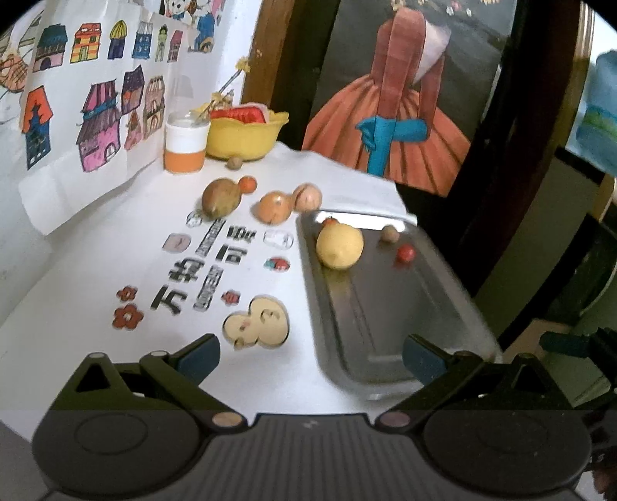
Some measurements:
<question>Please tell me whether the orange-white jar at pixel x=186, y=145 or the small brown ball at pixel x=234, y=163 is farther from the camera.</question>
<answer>small brown ball</answer>
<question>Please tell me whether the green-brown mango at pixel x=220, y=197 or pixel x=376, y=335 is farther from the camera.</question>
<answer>green-brown mango at pixel x=220, y=197</answer>
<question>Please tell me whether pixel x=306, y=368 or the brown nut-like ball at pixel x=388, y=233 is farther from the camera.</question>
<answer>brown nut-like ball at pixel x=388, y=233</answer>
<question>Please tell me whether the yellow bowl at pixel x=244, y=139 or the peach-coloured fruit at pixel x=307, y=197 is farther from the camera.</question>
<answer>yellow bowl</answer>
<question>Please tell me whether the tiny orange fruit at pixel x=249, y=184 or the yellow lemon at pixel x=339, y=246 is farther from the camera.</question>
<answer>tiny orange fruit</answer>
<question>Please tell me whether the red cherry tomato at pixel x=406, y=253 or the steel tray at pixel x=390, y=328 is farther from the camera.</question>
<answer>red cherry tomato</answer>
